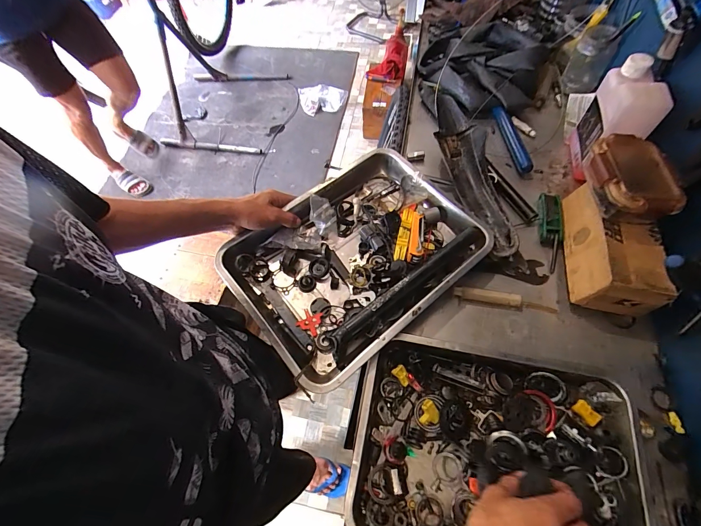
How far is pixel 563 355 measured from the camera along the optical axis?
0.49 meters

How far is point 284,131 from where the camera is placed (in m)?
1.98

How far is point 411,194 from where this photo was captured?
0.61 metres

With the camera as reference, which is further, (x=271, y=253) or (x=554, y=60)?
(x=554, y=60)

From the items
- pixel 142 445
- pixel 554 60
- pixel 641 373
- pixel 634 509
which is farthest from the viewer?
pixel 554 60

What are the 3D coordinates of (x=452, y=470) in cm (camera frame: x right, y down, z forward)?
(13.8, 28.1, 44.1)

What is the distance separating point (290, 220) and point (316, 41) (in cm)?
239.4

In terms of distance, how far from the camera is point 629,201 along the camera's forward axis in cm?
45.1

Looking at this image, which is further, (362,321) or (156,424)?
(362,321)

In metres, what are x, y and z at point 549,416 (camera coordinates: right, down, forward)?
(0.270, 0.207, 0.440)

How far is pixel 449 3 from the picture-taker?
0.93m

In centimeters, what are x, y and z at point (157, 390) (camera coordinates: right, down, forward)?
(-14.7, 9.7, 24.8)

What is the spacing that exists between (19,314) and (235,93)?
7.581 feet

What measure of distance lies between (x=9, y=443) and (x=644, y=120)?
2.524 ft

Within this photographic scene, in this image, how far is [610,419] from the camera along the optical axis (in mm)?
435

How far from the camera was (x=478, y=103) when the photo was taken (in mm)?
732

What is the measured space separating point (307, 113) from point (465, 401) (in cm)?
193.7

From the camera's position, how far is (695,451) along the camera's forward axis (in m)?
0.42

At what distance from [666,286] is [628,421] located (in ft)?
0.62

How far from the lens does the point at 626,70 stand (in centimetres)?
53.1

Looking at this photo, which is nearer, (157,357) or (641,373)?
(157,357)

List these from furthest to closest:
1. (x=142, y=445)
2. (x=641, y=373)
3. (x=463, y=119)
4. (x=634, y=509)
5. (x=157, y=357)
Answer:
(x=463, y=119), (x=641, y=373), (x=634, y=509), (x=157, y=357), (x=142, y=445)

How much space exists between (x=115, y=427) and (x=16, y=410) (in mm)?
57
